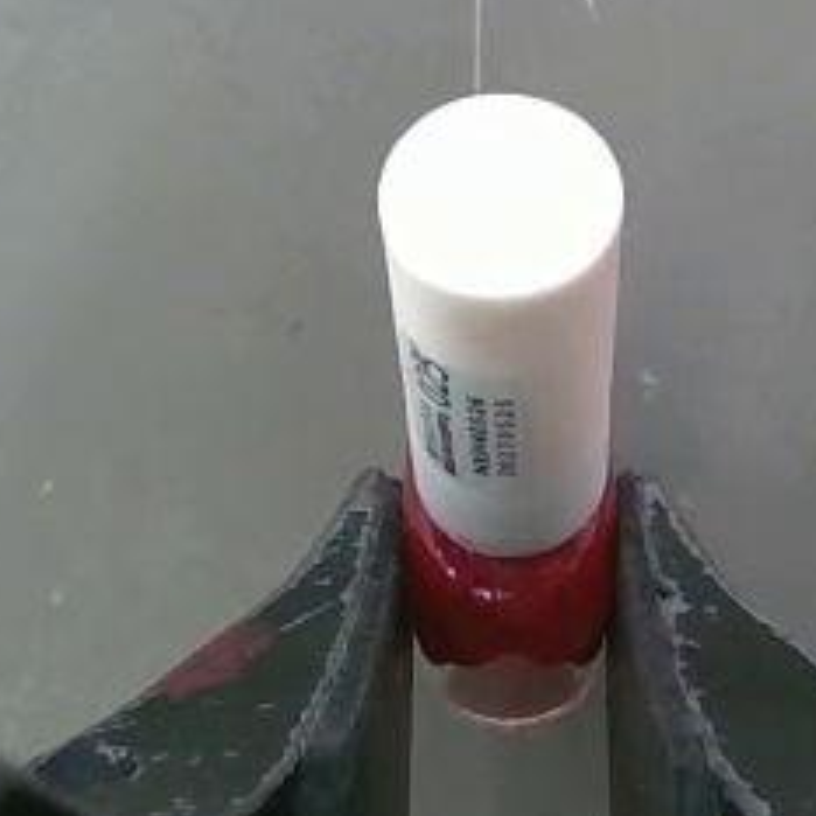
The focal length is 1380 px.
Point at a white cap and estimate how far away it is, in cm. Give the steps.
Location: (502, 187)
Edges: (397, 325), (614, 325)
Size in the image = 614 - 397 = 217 px
True size ≈ 1.4 cm
Distance = focal length × true size / size in the image = 1380 × 1.4 / 217 = 8.9 cm
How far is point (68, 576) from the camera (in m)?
0.168
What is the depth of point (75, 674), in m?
0.165
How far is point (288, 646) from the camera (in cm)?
9.9
